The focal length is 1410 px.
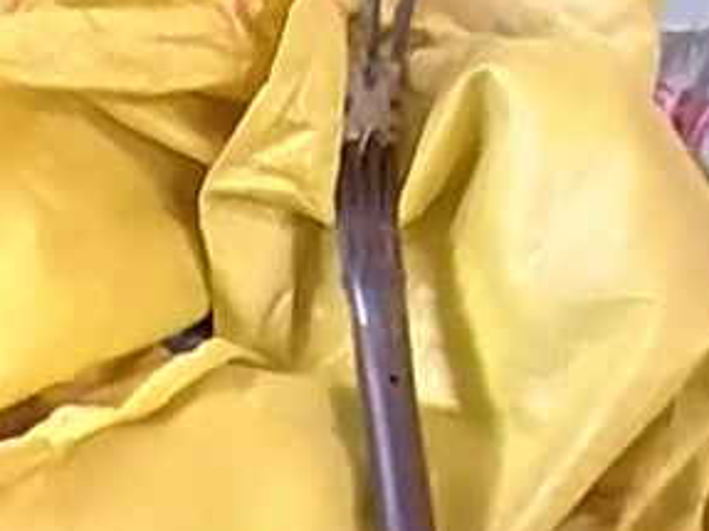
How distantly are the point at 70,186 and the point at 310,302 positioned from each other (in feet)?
0.309

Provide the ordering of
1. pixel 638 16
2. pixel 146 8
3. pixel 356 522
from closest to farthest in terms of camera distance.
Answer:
pixel 356 522
pixel 146 8
pixel 638 16

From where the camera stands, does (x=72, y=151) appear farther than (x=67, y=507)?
Yes

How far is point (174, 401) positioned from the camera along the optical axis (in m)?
0.416

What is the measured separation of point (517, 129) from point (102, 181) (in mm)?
144

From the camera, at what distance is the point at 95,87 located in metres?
0.459

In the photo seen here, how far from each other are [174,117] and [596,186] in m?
0.147

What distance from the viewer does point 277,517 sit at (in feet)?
1.336

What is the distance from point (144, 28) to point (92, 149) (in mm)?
52

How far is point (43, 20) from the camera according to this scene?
0.463 m

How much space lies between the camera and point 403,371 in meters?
0.450

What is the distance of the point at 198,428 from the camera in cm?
41.3

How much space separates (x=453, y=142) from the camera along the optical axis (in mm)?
497

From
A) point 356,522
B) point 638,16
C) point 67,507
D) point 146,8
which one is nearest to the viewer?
point 67,507

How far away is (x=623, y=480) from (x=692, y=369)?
0.129ft

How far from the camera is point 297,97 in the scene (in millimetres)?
472

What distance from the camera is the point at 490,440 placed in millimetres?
455

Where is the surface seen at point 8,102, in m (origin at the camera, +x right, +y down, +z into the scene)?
(-0.118, -0.056, 0.474)

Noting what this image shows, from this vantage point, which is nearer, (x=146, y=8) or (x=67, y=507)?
(x=67, y=507)

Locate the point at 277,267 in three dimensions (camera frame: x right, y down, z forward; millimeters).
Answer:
(-27, 1, 492)

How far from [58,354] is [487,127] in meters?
0.157

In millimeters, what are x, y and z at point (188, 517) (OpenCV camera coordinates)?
(-46, 70, 391)
